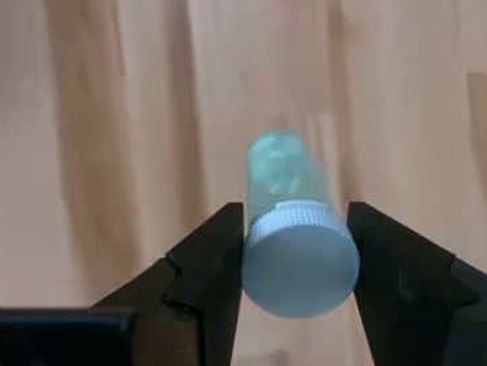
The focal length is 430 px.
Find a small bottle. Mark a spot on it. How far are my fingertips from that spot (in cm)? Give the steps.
Where the fingertips would meet: pixel (301, 224), depth ≈ 11.0 cm
Small bottle: pixel (302, 257), depth ≈ 8.8 cm
Forward = object depth - fingertip depth = 8.8 - 11.0 = -2.2 cm
Right of the fingertips ≈ -0.2 cm
Down from the fingertips ≈ 0.3 cm
Distance = √(forward² + right² + down²) = √((-2.2)² + (-0.2)² + 0.3²) = 2.2 cm
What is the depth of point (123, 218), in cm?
27.2
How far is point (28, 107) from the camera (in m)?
0.263
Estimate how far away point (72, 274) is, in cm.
27.1
